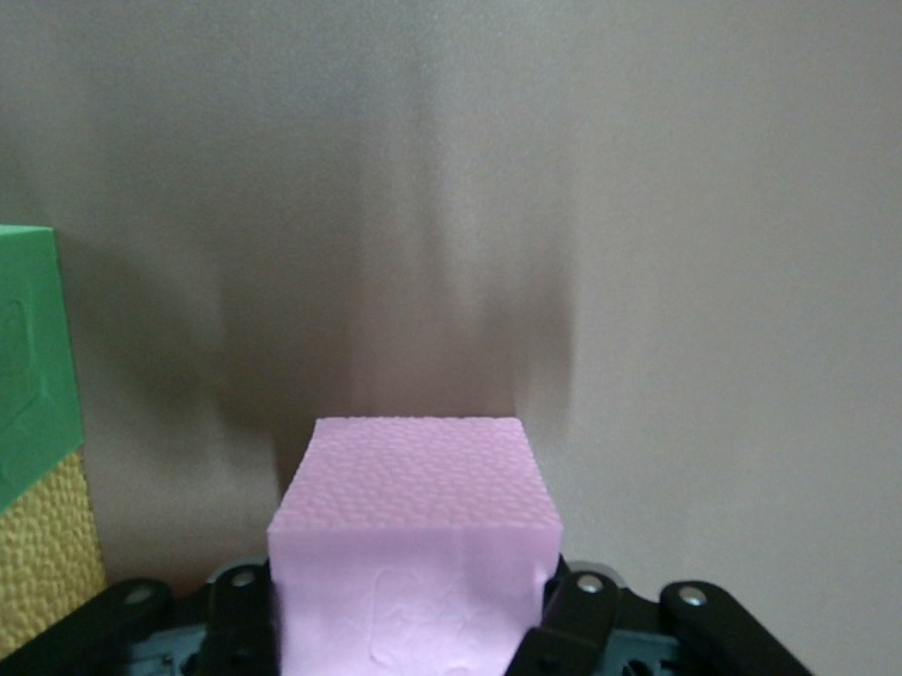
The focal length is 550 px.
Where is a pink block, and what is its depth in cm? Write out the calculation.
Location: (415, 528)
Opposite edges: (269, 547), (560, 547)
Size in the image = 560 - 269 = 291 px
Real size ≈ 5.7 cm
Distance from the camera = focal length * real size / size in the image = 550 * 5.7 / 291 = 10.8 cm
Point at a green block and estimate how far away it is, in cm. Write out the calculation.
Location: (42, 430)
Opposite edges: (41, 228), (41, 476)
Size in the image = 476 - 228 = 248 px
Real size ≈ 6.0 cm
Distance from the camera = focal length * real size / size in the image = 550 * 6.0 / 248 = 13.3 cm
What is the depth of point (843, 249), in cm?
16.6
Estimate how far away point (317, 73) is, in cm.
13.4
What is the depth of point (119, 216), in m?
0.14
